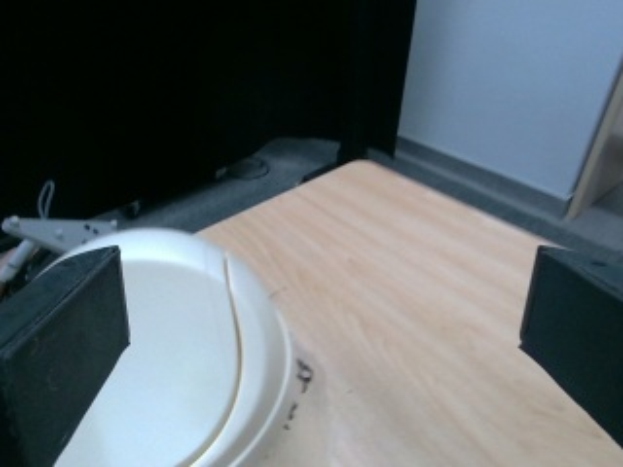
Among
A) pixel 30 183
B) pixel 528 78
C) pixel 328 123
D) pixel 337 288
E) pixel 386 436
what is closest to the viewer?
pixel 386 436

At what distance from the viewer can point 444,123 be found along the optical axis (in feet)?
5.563

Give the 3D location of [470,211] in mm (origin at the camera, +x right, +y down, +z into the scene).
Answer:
(195, -28, 533)

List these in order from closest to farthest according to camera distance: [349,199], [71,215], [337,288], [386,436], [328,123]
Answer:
[386,436] → [337,288] → [349,199] → [71,215] → [328,123]

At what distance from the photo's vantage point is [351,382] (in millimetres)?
345

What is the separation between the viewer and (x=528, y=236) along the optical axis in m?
0.489

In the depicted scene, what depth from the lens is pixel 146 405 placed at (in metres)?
0.164

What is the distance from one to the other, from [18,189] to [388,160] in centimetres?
137.9

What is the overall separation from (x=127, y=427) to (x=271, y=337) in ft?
0.221

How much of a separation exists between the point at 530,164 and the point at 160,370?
5.274 ft

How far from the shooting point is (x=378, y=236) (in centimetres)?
49.9

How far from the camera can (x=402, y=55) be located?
4.625 feet

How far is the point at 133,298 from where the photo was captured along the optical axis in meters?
0.166

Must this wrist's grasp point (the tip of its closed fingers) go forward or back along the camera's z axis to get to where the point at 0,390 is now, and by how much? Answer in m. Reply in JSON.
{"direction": "back", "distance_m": 0.059}

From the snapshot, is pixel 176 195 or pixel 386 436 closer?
pixel 386 436

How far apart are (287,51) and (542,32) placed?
0.800 metres

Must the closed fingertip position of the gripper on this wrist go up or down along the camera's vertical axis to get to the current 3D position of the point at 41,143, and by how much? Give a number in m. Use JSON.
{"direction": "up", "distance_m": 0.256}

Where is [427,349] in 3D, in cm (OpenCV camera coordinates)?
(9.9, 10.0, 37.0)

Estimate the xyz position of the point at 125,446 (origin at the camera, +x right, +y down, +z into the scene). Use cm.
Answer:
(-7.2, 8.3, 15.9)

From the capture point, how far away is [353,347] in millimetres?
373

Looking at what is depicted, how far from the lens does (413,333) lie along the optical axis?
0.383 meters

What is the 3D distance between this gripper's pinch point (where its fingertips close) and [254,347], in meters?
0.082

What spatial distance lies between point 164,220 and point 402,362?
1285mm

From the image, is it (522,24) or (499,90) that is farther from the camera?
(499,90)

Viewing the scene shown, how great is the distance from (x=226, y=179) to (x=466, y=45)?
1.004m

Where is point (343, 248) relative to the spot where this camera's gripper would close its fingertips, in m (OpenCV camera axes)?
(0.033, 0.010, 0.371)

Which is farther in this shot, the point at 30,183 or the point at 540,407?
the point at 30,183
